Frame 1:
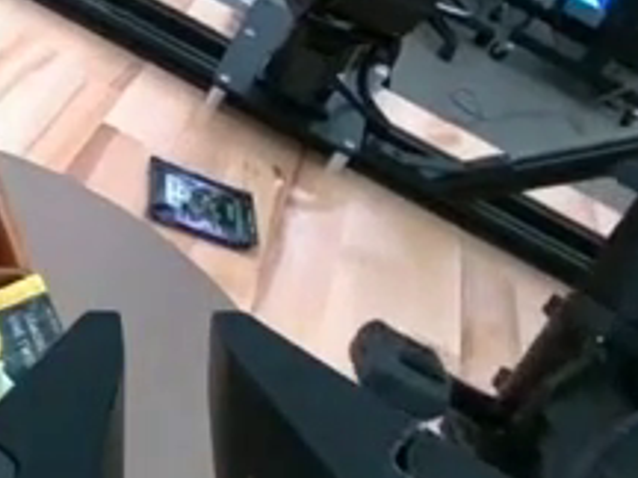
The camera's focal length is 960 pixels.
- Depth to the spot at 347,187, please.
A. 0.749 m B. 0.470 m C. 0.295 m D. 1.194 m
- A
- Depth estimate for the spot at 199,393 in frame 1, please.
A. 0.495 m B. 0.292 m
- A
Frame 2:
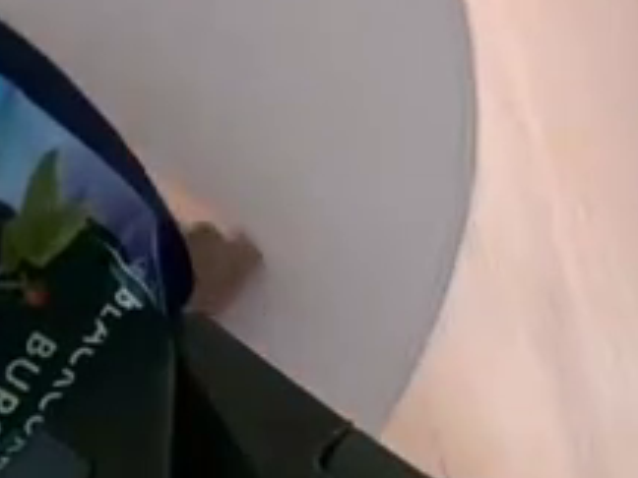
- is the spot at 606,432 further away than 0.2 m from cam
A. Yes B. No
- A
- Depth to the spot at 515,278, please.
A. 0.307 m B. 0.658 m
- A
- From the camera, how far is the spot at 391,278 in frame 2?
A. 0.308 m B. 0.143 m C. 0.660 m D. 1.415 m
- A
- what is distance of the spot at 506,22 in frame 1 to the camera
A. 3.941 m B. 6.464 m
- A
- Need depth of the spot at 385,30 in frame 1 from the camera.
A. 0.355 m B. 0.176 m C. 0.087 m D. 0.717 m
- D
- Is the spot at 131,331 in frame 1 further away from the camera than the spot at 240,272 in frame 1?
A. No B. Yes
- A
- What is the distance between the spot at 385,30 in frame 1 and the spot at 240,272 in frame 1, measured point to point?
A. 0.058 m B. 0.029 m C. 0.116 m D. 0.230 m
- D
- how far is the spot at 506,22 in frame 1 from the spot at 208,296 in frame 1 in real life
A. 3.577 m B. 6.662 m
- A
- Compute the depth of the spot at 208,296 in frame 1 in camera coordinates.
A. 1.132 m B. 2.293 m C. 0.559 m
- C
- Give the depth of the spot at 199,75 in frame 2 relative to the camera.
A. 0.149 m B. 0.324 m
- B
